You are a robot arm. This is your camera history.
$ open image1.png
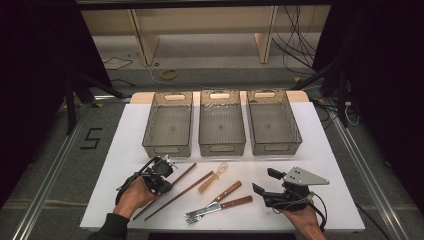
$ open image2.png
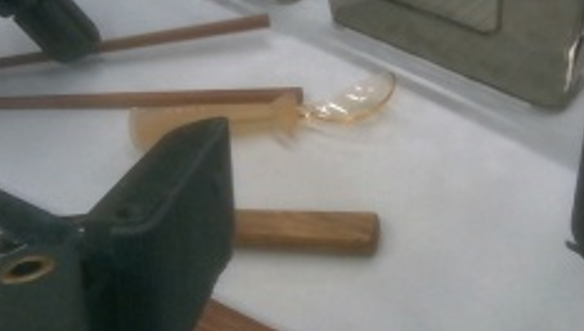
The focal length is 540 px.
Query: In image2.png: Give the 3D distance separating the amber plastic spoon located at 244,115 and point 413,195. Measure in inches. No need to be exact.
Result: 4 inches
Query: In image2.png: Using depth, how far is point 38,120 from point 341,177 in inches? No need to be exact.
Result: 7 inches
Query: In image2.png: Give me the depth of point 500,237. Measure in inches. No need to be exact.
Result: 8 inches
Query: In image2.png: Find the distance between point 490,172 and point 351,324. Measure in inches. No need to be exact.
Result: 3 inches
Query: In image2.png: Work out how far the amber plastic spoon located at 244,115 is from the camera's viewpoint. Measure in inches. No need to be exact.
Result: 11 inches
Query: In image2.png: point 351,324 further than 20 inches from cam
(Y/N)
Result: N
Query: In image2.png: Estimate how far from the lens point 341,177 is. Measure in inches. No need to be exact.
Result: 9 inches
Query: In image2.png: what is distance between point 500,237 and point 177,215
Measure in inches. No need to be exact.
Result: 6 inches
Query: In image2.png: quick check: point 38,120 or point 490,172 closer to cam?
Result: point 490,172
